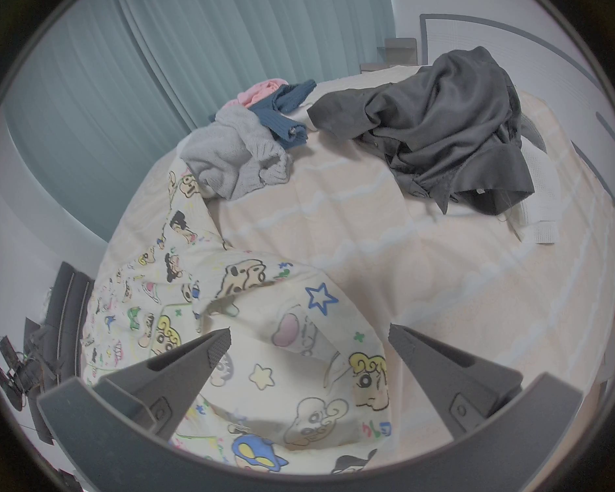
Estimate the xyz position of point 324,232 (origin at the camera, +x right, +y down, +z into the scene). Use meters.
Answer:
(0.018, -0.014, 0.174)

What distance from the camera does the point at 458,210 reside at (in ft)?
0.46

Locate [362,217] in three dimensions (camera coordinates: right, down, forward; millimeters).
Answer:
(58, -30, 171)

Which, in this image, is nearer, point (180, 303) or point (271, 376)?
point (271, 376)

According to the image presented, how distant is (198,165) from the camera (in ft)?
0.73

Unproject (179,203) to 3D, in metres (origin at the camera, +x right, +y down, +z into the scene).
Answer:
(-0.178, -0.060, 0.198)

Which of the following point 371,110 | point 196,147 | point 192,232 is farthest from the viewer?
point 196,147

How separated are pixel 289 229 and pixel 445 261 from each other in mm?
160

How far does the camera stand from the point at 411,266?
13.0 cm

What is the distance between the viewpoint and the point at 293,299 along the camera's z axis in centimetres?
14.5

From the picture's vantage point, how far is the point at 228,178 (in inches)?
9.66

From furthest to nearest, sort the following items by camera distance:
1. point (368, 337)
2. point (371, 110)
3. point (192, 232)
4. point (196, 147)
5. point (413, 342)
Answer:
point (196, 147)
point (192, 232)
point (371, 110)
point (368, 337)
point (413, 342)

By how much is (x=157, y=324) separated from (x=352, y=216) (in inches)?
9.37

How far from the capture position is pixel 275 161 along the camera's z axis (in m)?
0.23

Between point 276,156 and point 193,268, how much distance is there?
0.18 m

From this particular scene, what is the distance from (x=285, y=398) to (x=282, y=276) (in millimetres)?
96

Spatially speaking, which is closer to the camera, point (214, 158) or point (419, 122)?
point (419, 122)

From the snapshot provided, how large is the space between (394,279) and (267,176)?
217mm

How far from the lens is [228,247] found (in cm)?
18.2

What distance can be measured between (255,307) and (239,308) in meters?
0.01

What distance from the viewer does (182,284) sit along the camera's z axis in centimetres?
14.8

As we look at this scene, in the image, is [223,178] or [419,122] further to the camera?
[223,178]

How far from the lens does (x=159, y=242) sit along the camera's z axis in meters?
0.23
